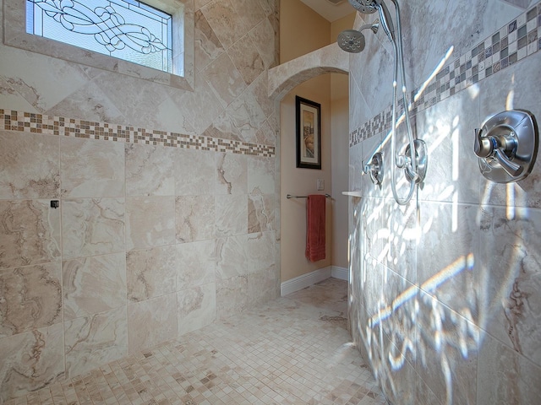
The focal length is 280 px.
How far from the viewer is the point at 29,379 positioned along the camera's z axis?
154 cm

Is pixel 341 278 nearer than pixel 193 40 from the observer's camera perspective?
No

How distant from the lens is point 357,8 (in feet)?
4.06

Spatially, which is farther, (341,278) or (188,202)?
(341,278)

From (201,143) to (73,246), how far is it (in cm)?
110

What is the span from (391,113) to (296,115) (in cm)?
179

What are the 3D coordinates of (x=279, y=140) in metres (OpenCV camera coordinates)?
(0.09, -0.62, 2.84)

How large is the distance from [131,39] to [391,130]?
1.82m

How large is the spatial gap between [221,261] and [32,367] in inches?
50.9

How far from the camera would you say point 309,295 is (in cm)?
295

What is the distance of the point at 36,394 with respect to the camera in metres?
1.54

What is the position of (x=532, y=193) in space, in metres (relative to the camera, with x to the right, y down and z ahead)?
(0.58, -0.02, 0.63)

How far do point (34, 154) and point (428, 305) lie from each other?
6.68ft

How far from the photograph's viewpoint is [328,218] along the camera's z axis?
3555 millimetres

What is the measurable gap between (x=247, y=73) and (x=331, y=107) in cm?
139

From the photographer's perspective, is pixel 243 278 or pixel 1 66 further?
pixel 243 278

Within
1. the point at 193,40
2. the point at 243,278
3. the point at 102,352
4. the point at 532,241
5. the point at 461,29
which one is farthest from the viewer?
the point at 243,278

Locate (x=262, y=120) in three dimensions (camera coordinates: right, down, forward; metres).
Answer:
(-0.08, -0.78, 2.68)

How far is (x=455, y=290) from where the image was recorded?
89 cm

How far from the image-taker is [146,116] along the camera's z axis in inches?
76.7

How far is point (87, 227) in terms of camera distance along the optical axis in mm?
1718

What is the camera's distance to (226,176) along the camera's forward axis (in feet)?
7.90

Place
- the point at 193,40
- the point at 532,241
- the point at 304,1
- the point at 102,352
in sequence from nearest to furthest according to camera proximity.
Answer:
1. the point at 532,241
2. the point at 102,352
3. the point at 193,40
4. the point at 304,1
